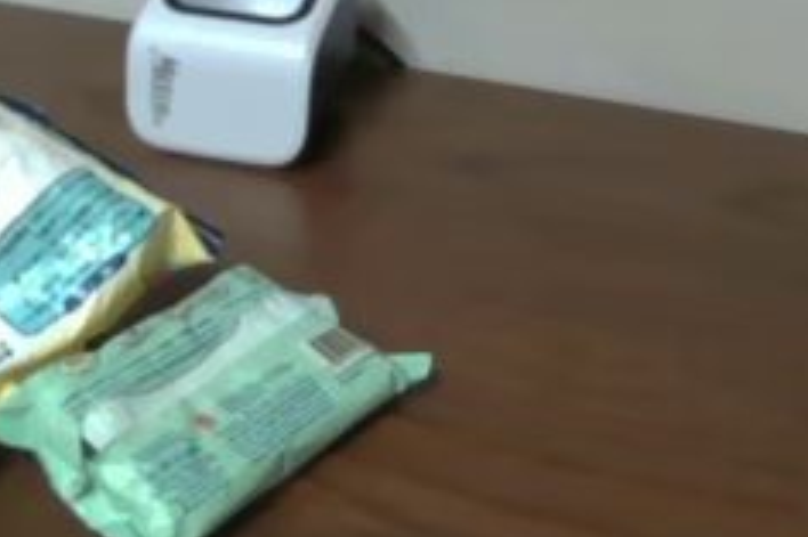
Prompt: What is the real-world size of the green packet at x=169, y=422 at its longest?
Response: Approx. 106 mm

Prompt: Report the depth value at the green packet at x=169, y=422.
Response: Approx. 318 mm

